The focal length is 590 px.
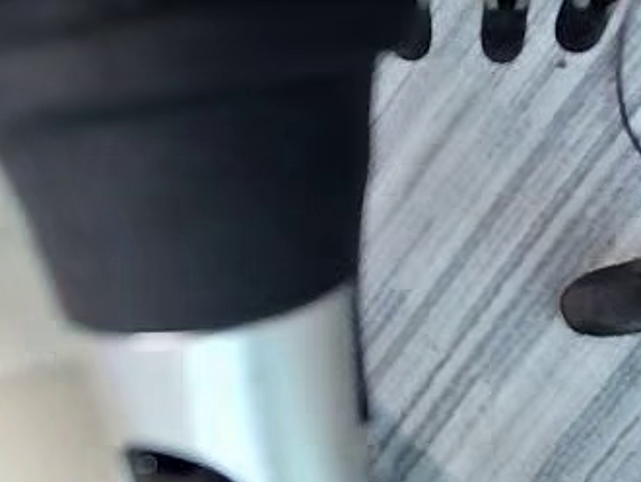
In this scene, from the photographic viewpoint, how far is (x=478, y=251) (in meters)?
0.57

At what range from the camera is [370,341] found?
62.0cm

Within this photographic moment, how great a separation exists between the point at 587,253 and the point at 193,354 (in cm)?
52.0

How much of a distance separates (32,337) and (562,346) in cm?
42.5

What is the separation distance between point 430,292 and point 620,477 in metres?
0.23

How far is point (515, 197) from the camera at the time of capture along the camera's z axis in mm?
551

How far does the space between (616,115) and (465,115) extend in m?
0.15

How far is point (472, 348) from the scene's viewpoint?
0.56 m

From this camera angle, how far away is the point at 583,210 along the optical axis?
51.6 centimetres

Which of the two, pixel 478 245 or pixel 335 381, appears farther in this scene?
pixel 478 245

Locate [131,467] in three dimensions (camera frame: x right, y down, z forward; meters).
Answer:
(-0.020, 0.024, 0.069)

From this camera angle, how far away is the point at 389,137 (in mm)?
630

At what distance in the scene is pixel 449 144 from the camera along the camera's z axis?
592mm

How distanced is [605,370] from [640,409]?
4.1cm

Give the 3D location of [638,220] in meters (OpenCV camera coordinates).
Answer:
(0.283, -0.017, 0.490)

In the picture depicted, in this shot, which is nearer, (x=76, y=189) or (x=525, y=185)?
(x=76, y=189)

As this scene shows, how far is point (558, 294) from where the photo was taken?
1.717 ft

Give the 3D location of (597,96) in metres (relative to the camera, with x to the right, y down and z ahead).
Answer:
(0.261, -0.137, 0.517)

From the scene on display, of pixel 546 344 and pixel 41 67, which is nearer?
pixel 41 67

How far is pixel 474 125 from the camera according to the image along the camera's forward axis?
0.58 meters
